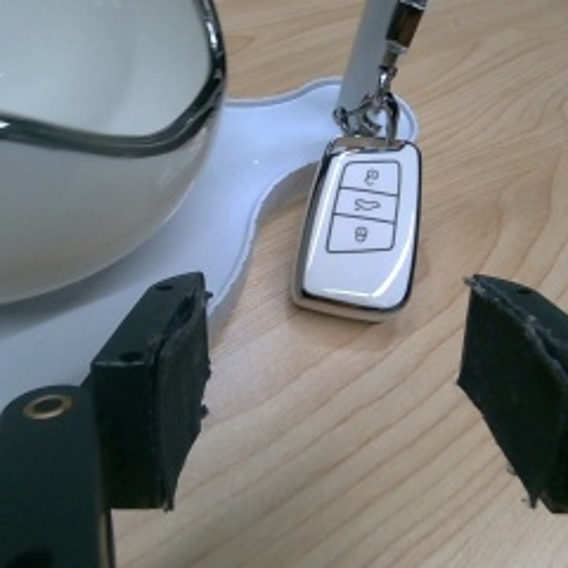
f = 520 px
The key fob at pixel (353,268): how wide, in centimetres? It measures about 3.8 centimetres.
